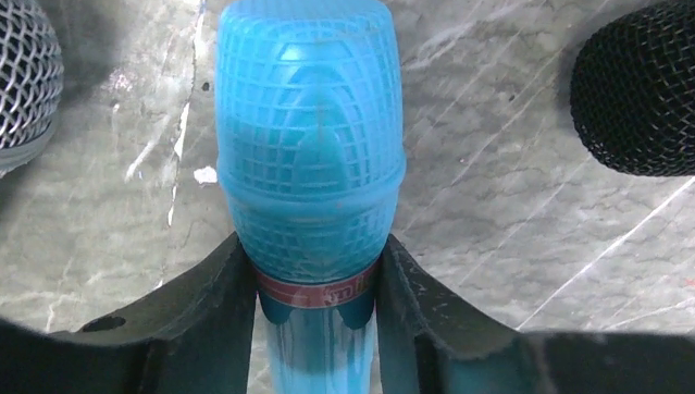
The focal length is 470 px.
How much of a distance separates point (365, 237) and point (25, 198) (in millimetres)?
102

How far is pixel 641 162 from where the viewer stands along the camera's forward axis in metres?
0.115

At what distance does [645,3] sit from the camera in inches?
5.21

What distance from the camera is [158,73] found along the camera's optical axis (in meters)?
0.122

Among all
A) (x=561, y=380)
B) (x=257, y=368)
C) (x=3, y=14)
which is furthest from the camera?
(x=257, y=368)

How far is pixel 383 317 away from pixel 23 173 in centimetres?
10.8

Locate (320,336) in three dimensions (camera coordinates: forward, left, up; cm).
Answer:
(12.5, 0.7, -3.7)

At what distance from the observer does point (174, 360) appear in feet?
0.221

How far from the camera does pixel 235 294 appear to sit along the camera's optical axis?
0.341 ft

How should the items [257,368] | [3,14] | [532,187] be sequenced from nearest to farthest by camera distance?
[3,14], [532,187], [257,368]

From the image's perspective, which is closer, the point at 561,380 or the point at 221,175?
the point at 561,380

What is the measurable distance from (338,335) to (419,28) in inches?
3.36

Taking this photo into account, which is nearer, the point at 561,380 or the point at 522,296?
the point at 561,380

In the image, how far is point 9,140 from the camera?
89 mm

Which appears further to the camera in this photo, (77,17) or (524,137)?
(524,137)

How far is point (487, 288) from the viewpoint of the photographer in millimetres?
181

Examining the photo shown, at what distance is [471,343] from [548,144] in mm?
104

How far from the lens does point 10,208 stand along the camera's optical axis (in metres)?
0.135

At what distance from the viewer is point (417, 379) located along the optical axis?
0.067 metres

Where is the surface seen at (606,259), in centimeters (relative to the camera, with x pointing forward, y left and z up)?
(18.3, -10.0, -2.4)

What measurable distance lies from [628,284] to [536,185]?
0.236 ft

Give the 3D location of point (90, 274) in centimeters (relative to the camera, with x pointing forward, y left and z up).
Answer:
(15.1, 8.3, -2.5)
